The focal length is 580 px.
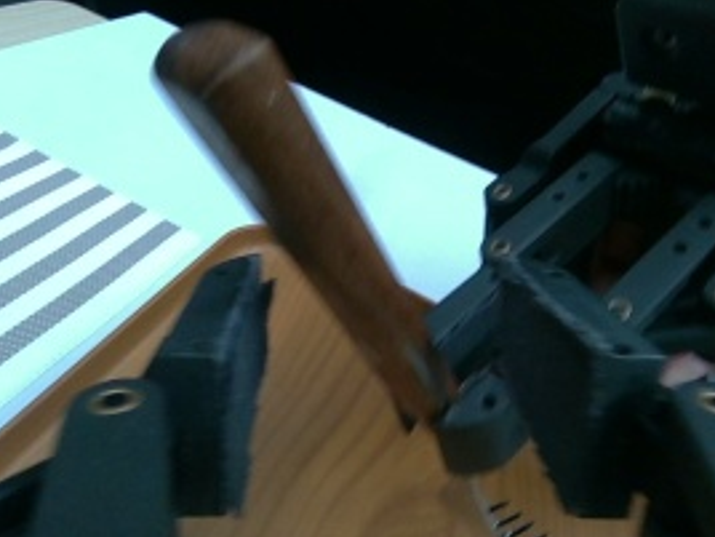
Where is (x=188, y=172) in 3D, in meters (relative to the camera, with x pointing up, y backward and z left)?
(0.060, -0.358, 0.107)

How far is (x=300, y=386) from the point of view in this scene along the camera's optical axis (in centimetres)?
25.7

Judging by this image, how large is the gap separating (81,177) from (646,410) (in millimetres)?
323

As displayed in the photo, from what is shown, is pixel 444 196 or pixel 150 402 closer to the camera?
pixel 150 402

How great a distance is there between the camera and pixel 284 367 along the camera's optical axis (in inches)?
10.30

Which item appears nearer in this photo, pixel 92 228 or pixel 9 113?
pixel 92 228

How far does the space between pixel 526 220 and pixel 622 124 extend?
0.041m

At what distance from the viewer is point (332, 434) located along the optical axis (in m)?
0.244

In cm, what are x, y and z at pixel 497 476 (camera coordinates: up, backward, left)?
(-9.1, -25.6, -6.1)

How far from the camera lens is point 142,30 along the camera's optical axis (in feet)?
1.606

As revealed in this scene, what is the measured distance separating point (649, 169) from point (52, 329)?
232mm

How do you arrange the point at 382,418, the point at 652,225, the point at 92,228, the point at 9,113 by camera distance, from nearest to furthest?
the point at 652,225 < the point at 382,418 < the point at 92,228 < the point at 9,113

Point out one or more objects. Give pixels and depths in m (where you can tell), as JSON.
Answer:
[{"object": "tines", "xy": [513, 535], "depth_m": 0.237}, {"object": "handle", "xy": [300, 199]}]

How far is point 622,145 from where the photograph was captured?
0.169m

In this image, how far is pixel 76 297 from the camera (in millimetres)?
258

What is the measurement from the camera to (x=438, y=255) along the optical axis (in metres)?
0.371

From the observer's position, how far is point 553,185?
170 millimetres

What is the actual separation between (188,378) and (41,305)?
0.697 ft
